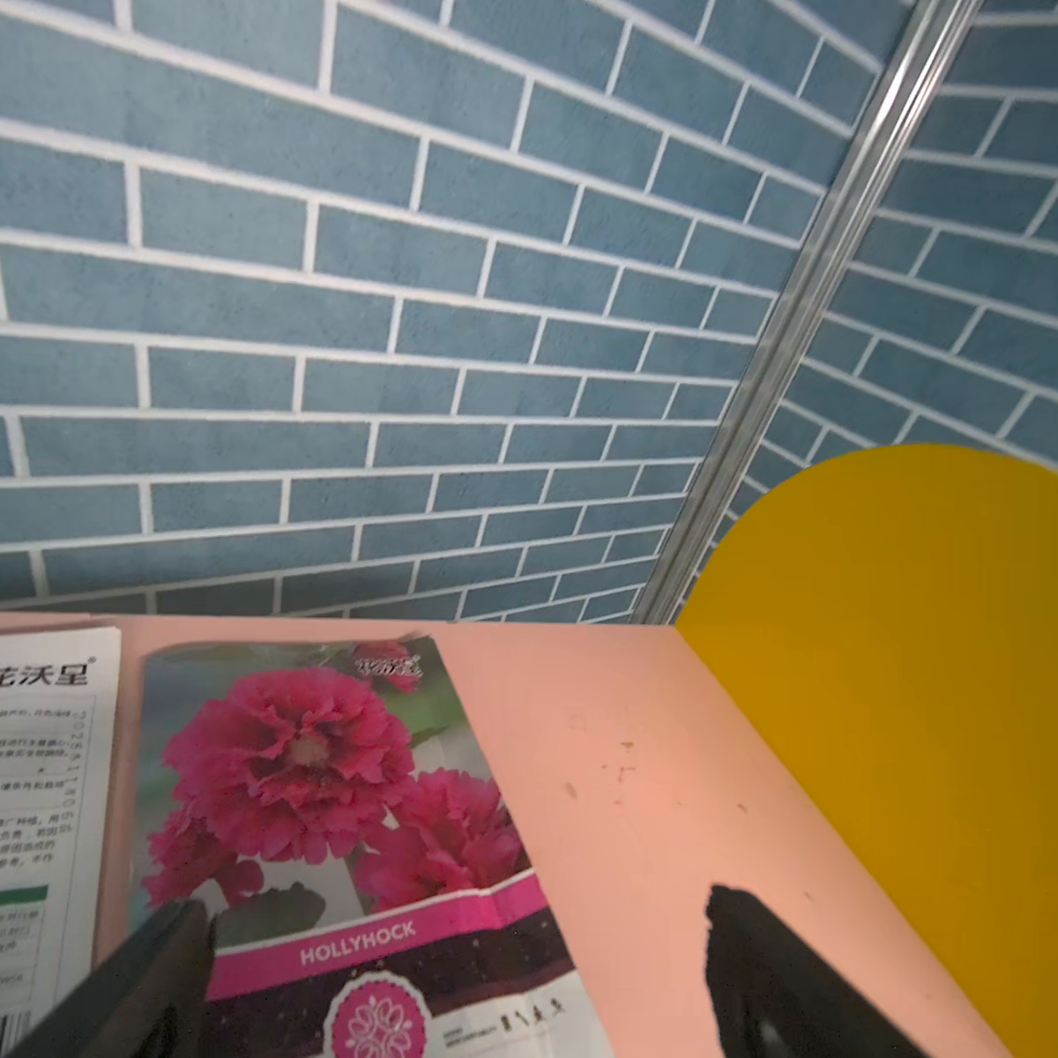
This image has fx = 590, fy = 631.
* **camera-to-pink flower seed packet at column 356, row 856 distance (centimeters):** 18.0
